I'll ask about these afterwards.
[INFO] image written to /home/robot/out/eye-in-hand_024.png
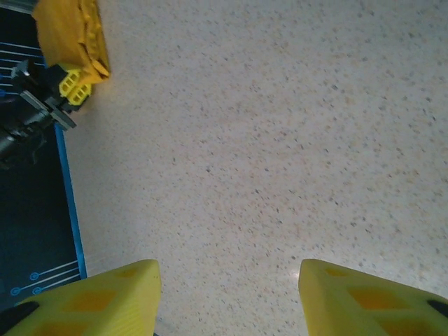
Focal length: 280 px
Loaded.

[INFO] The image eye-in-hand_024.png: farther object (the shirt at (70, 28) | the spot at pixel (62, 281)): spot at pixel (62, 281)
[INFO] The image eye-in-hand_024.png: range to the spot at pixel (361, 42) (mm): 203
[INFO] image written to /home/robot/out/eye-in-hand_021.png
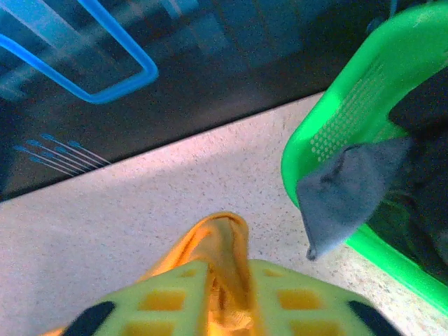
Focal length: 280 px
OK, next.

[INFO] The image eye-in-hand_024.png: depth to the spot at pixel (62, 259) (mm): 686
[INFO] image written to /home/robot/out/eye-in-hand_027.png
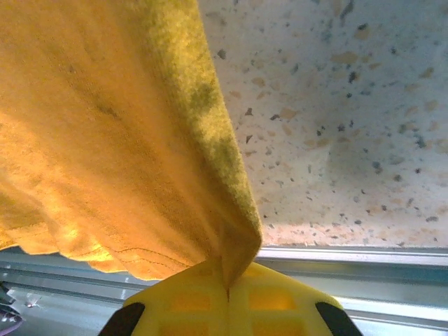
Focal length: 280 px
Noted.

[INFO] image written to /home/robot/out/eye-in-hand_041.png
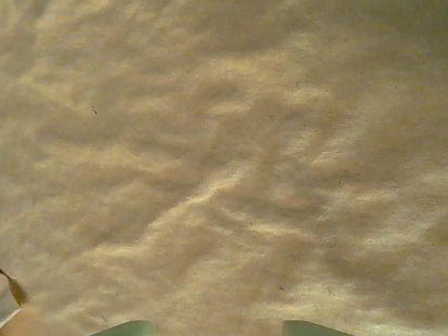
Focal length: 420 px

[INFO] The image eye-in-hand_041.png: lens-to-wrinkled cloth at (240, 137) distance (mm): 185
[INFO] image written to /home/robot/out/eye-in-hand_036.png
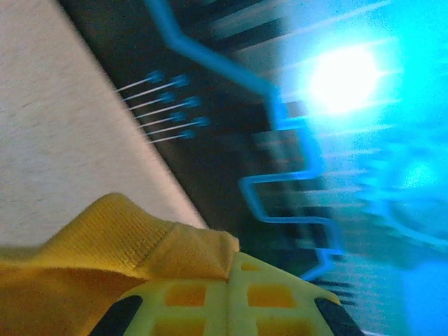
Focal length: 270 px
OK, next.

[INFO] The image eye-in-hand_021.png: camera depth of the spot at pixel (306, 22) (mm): 309
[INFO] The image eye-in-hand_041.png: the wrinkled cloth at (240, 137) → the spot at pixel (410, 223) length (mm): 76
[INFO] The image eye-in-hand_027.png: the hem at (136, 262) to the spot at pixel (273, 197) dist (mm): 74
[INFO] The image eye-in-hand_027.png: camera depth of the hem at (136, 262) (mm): 127
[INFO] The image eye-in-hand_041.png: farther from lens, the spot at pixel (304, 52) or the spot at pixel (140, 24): spot at pixel (140, 24)
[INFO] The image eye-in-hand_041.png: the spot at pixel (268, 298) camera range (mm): 193
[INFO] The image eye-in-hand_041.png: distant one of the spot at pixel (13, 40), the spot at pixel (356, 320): spot at pixel (13, 40)
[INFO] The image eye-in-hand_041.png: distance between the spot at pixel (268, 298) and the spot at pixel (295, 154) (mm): 68
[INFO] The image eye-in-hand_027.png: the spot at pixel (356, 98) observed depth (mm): 65
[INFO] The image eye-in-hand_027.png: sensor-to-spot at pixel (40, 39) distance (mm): 76
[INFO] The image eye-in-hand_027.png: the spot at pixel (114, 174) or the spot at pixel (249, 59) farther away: spot at pixel (114, 174)
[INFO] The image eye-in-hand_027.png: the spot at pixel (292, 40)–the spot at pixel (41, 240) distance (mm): 170
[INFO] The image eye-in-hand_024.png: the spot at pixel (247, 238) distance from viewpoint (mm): 303
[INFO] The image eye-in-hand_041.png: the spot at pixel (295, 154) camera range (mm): 175
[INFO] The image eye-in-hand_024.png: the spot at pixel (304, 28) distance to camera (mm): 229
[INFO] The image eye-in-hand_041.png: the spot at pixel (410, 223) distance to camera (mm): 160
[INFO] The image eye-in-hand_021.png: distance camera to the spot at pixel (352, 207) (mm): 257
